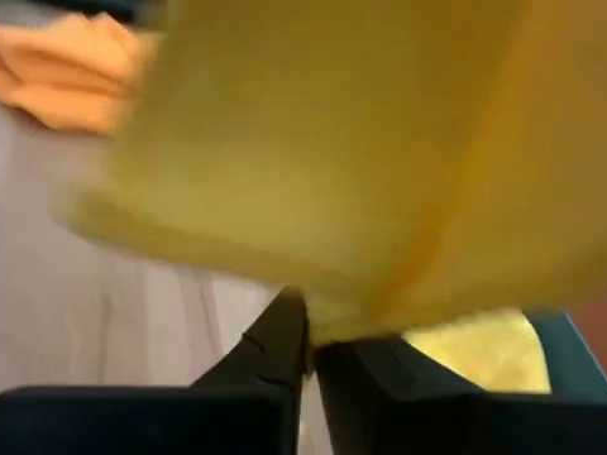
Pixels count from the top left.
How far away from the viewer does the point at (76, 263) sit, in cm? 25.2 cm.
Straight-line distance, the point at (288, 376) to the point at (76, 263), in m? 0.239 m.
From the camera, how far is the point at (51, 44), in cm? 30.0 cm.
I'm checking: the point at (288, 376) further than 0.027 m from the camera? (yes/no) Yes.
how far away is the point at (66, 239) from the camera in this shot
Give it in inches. 10.2 in.
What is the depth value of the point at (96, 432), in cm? 3.4 cm.
